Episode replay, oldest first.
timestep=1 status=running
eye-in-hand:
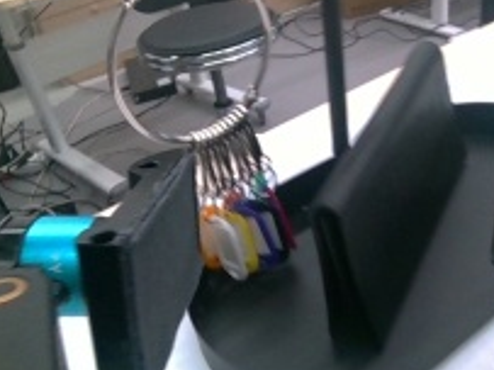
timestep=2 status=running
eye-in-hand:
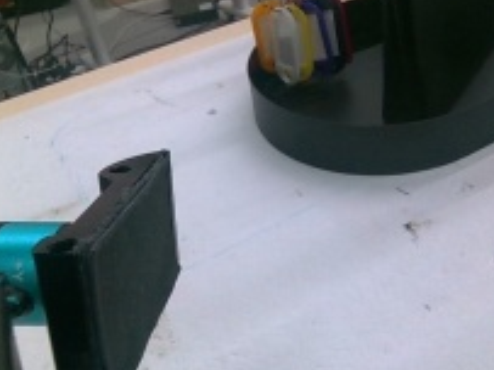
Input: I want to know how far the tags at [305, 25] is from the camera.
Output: Around 1.0 feet.
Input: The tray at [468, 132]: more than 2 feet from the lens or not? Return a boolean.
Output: False
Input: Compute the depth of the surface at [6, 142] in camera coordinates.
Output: Around 1.2 feet.
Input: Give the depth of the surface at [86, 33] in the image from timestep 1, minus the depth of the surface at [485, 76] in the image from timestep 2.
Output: 4.6 feet.
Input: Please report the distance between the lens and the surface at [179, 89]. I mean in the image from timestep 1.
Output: Around 7.3 feet.
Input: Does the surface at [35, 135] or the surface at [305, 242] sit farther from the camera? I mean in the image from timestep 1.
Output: The surface at [35, 135].
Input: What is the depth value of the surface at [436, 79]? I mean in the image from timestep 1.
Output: Around 1.1 feet.
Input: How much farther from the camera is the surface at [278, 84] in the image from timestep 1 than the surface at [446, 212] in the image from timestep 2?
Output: 6.0 feet.
